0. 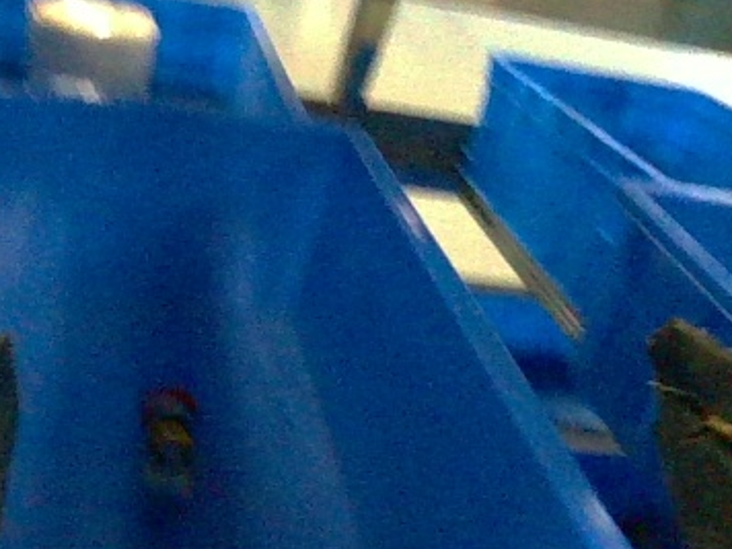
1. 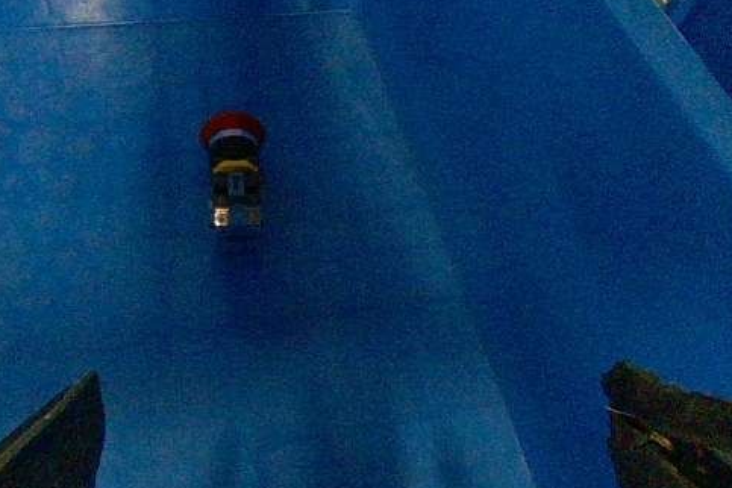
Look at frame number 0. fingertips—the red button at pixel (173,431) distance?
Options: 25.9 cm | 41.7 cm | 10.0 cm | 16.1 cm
41.7 cm
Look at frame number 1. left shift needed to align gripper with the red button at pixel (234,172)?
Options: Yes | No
Yes
